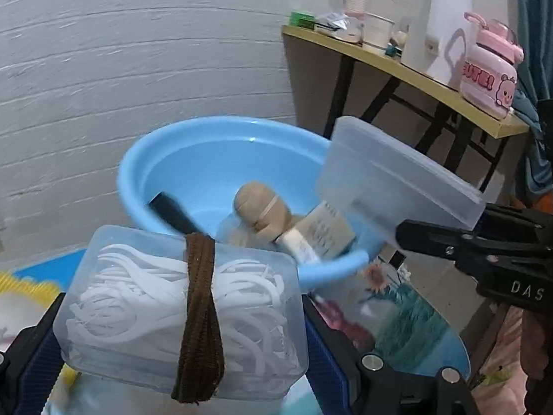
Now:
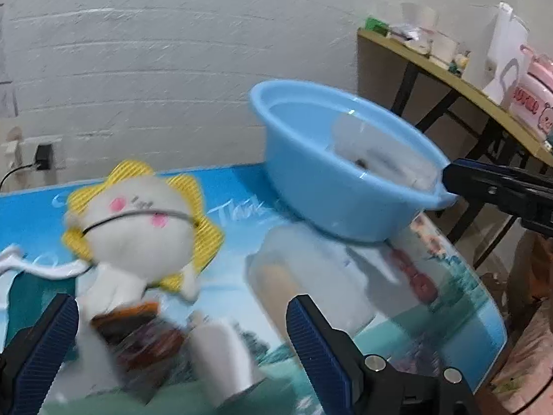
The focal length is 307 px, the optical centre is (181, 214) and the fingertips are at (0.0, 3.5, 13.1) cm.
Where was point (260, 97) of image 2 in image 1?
[129, 169]
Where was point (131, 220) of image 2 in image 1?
out of view
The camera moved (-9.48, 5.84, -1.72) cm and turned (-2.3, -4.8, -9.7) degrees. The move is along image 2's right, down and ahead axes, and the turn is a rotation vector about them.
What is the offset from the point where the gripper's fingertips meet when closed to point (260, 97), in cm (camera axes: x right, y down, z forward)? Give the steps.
Match in image 1: (129, 169)
Lens distortion: small
Corrected for the turn = (129, 169) rotated by (2.3, 4.8, 9.7) degrees = (164, 151)
Shift in x = 164 - 260 = -96 px
Pixels from centre = 164 - 181 = -17 px
Depth = (focal length * move right - pixels from centre * move ahead) / shift = (307 * (-9.48) - (-17) * (-1.72)) / (-96) = (-2910.36 - 29.24) / (-96) = -2939.6 / (-96) = 30.6 cm
Right of the camera ~ 8.5 cm
Down from the camera ~ -12.6 cm
From the fingertips = (right, down, depth) - fingertips = (8.5, -12.6, 30.6) - (0.0, 3.5, 13.1) = (8.5, -16.1, 17.5) cm
Would the fingertips close on that exact spot? no
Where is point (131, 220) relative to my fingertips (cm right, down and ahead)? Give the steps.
Match in image 1: out of view, so can't triangulate
Depth ~ 19.3 cm
Right of the camera = (x - centre x) * depth / focal length = (131 - 181) * 19.3 / 307 = -3.1 cm
Down from the camera = (y - centre y) * depth / focal length = (220 - 214) * 19.3 / 307 = 0.4 cm
From the fingertips = (right, down, depth) - fingertips = (-3.1, 0.4, 19.3) - (0.0, 3.5, 13.1) = (-3.1, -3.1, 6.2) cm
Would the fingertips close on that exact spot? no
